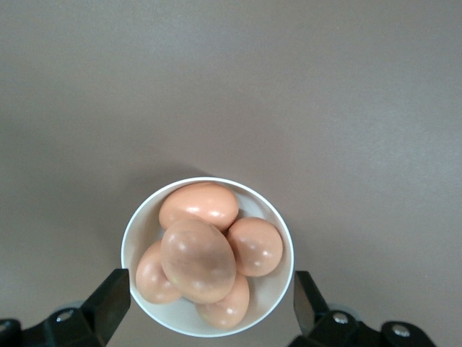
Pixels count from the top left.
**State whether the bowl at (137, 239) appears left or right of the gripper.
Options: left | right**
left

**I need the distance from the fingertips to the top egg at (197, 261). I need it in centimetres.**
1.4 centimeters.

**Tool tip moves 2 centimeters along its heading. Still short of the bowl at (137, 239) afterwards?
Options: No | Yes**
Yes

